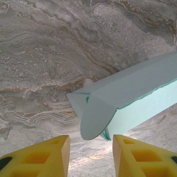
What's the z-distance of the paper box at pixel 146,85 from the camera? No need to be exact. -> Its depth is about 109 mm.
How far is point 71,122 from me, looking through this camera? No need to be exact. -> 212 mm or so.
Need depth of point 52,48 from the camera. No need to be exact. -> I'd estimate 209 mm.
the depth at point 44,18? No need to be exact. -> Close to 208 mm.
dist the paper box at pixel 146,85 to point 44,18? No need to be exact. -> Best guess: 176 mm.
Which is farther away in this picture, point 155,48 or point 48,101? -> Point 155,48 is more distant.
Estimate depth: point 22,38. No need to be exact. -> Estimated at 198 mm.
